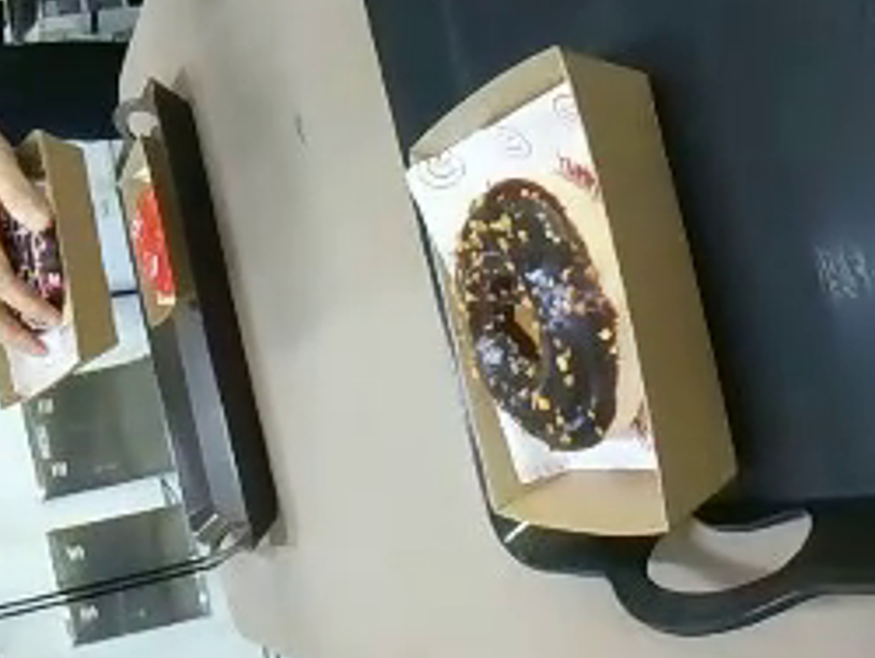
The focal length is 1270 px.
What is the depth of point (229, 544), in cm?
103.5
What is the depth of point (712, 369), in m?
0.365
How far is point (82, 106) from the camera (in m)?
3.049
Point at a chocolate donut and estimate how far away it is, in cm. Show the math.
Pixel: (540, 309)
Opposite edges: (497, 187), (583, 446)
Apparent size = sqrt((583 - 497)^2 + (446 - 187)^2) = 273 px
Physical size: about 9.0 cm
Depth = focal length * physical size / apparent size = 1270 * 9.0 / 273 = 41.9 cm
